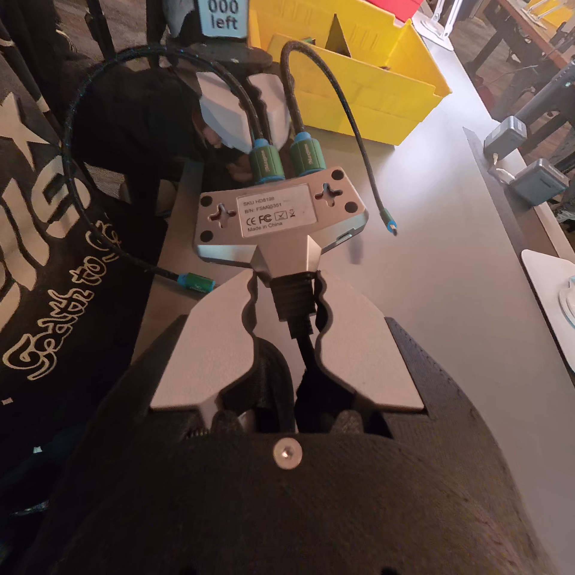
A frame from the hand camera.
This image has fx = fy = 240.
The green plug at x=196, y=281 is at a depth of 219mm.
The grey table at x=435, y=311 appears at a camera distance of 324mm.
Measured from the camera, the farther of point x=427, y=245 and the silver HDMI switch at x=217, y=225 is point x=427, y=245.
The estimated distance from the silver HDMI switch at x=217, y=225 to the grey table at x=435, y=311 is 311mm.
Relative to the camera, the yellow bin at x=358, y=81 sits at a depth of 336mm.
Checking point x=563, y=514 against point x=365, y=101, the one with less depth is point x=563, y=514.
